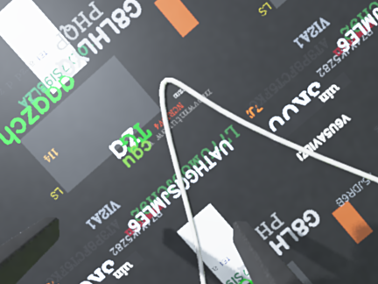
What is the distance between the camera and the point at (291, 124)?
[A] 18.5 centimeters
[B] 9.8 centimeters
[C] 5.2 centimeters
[A]
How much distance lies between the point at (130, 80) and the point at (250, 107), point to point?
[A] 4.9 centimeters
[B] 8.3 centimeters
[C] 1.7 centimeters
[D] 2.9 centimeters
[B]
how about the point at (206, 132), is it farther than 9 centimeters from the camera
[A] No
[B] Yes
[B]
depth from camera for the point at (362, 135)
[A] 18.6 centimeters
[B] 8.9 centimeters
[A]
